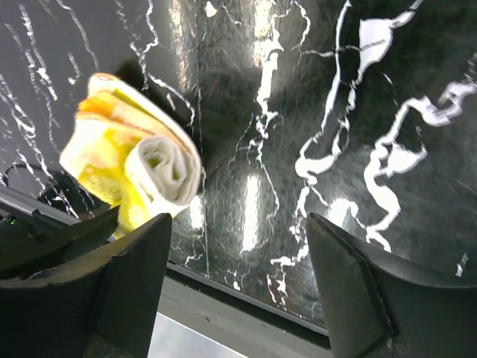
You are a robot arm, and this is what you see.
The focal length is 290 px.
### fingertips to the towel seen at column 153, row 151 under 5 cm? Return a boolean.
false

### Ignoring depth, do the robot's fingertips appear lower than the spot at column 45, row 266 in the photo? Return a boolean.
false

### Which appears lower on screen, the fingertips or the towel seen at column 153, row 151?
the fingertips

